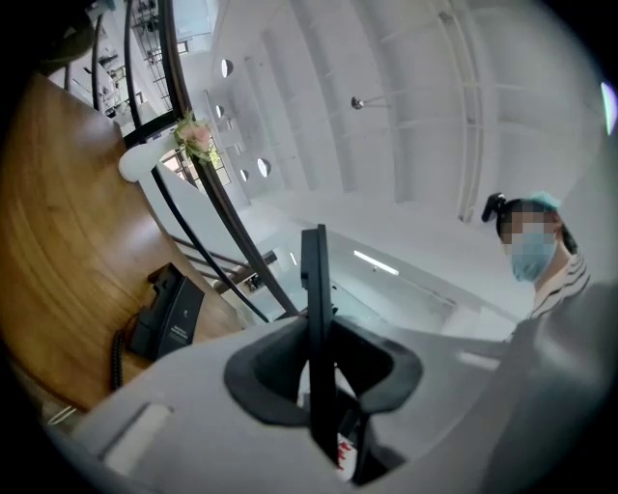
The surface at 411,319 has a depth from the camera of 2.76 m.
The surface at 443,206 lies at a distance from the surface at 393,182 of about 1.13 m.
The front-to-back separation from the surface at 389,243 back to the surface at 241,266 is 0.42 m.
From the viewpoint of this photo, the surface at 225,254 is 2.07 m away.
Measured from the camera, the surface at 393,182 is 2.75 m away.
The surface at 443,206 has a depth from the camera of 2.10 m.
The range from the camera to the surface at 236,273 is 2.22 m.
